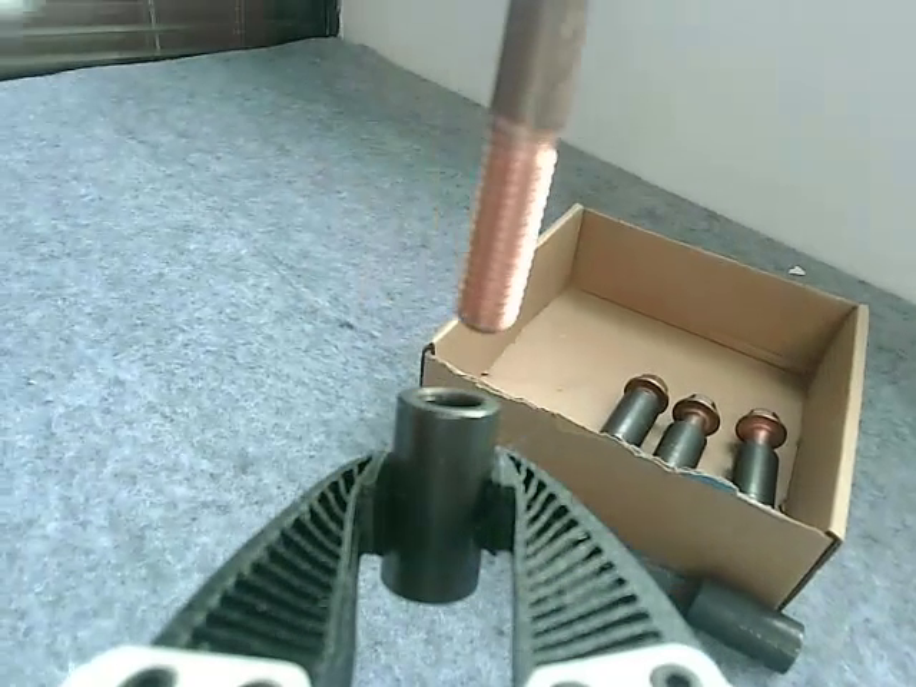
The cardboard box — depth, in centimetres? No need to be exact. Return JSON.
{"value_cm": 27}
